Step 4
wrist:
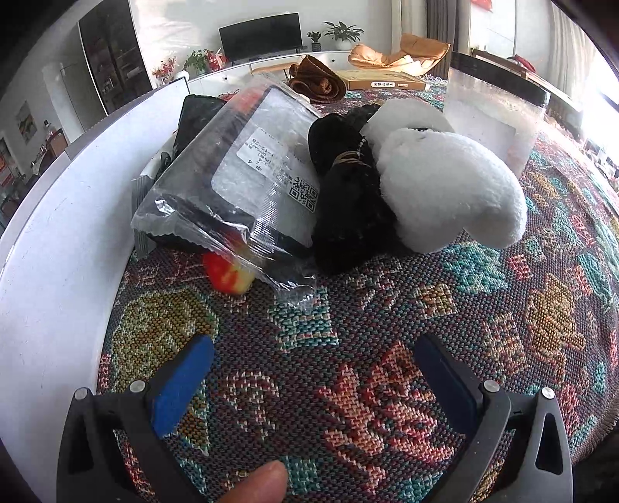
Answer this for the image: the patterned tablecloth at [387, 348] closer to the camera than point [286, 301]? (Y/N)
Y.
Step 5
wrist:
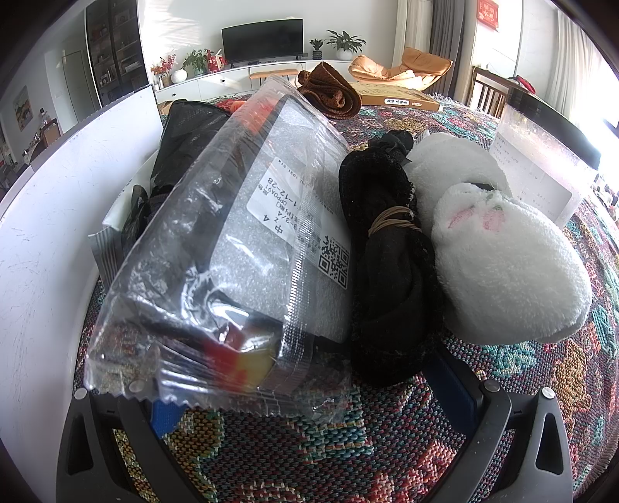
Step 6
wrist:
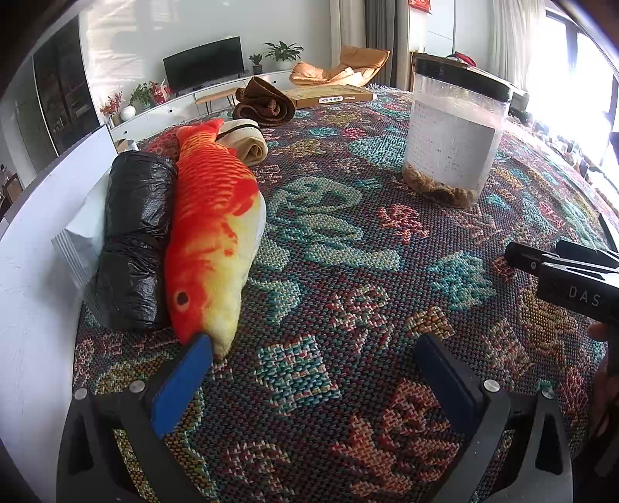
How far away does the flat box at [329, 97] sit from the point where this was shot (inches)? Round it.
15
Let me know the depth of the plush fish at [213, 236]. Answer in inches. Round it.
5
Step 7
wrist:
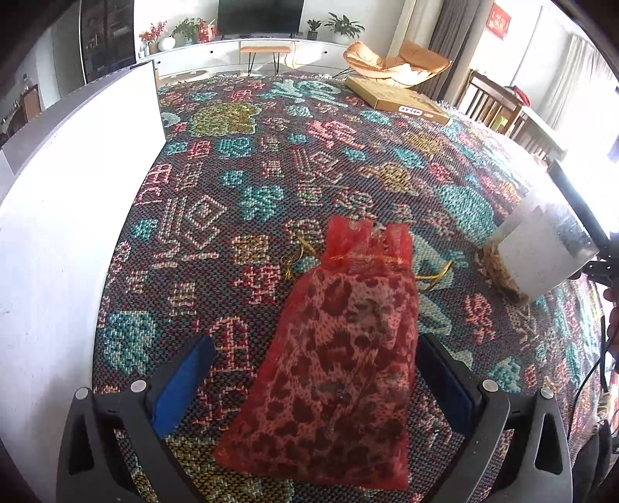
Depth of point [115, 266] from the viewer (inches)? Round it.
5
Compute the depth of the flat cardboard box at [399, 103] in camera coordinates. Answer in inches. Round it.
12
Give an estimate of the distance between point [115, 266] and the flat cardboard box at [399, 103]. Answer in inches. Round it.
17
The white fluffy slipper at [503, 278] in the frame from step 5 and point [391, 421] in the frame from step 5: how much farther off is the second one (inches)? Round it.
1
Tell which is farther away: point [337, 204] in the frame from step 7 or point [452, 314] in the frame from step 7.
point [337, 204] in the frame from step 7
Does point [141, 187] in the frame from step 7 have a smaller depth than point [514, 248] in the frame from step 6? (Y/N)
N.
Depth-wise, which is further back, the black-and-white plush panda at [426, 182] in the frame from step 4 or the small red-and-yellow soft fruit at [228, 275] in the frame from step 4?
small red-and-yellow soft fruit
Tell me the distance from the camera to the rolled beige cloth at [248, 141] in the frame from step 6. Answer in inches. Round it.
8
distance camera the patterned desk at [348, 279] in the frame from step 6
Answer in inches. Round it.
5
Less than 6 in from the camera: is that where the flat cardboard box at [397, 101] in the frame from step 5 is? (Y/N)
N.
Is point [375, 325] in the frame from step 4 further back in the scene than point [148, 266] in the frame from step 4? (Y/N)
N.
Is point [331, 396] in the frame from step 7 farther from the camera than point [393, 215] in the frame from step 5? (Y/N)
N.
